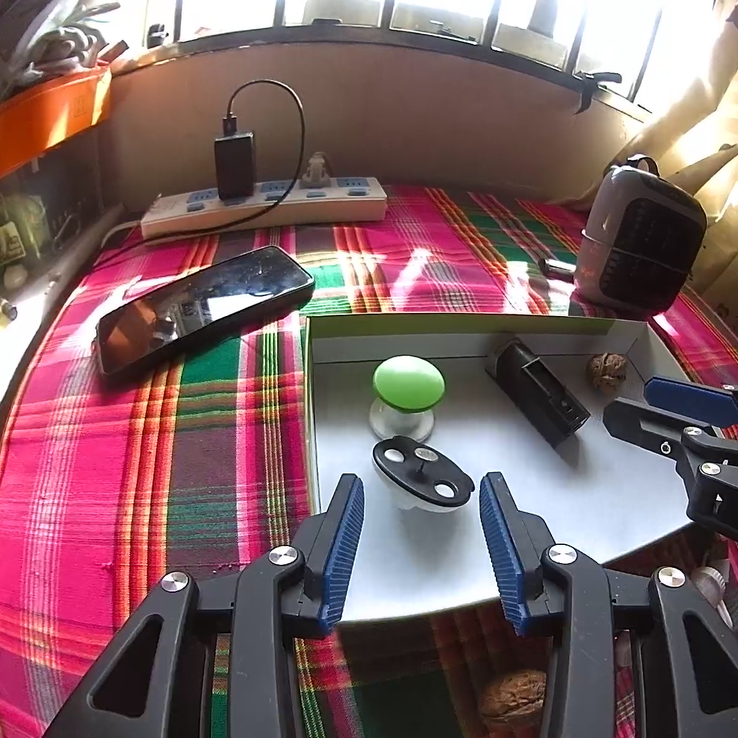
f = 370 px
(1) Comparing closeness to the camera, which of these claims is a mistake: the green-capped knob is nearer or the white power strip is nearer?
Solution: the white power strip is nearer
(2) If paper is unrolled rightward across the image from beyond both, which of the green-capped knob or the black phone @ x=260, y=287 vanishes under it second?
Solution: the green-capped knob
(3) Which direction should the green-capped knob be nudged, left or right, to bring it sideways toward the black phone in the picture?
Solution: left
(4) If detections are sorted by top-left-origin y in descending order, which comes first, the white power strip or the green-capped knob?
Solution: the green-capped knob
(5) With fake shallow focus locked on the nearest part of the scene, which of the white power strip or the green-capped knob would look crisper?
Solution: the green-capped knob
